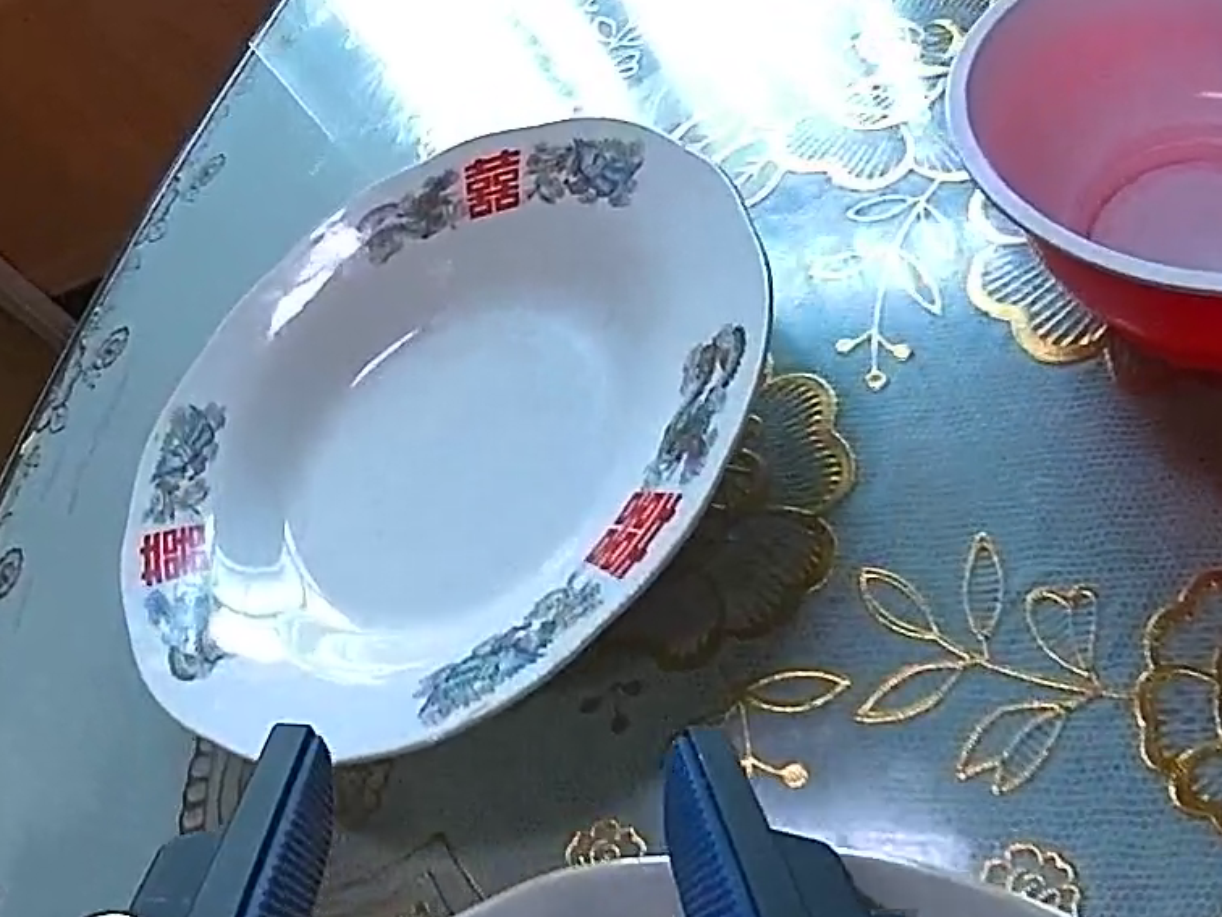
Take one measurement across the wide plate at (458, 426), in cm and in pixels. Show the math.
Physical span ≈ 19.5 cm
Edges: (172, 713), (715, 170)
Apparent span = √((715 − 172)² + (713 − 170)²) = 768 px
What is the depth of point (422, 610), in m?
0.254
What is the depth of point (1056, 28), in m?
0.190
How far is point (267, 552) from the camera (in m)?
0.286
